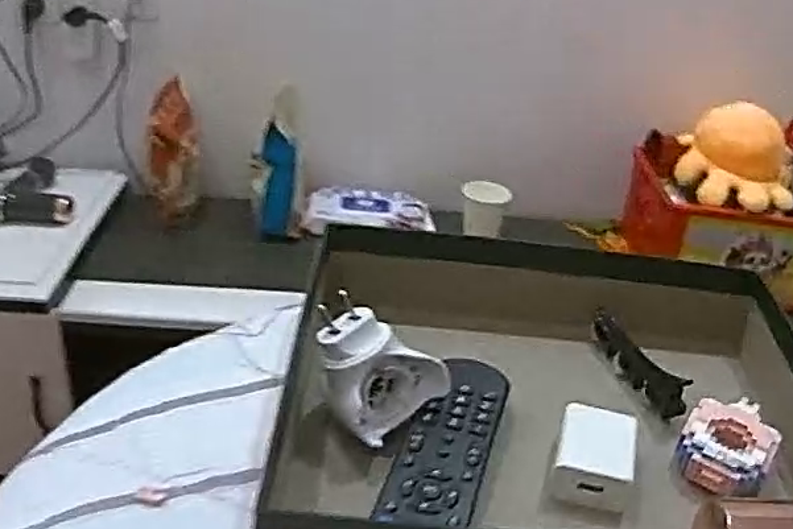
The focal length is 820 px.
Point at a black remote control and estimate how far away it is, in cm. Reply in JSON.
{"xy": [434, 484], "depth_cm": 36.7}
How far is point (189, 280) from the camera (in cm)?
111.5
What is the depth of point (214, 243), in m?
1.198
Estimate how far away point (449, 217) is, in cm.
130.2
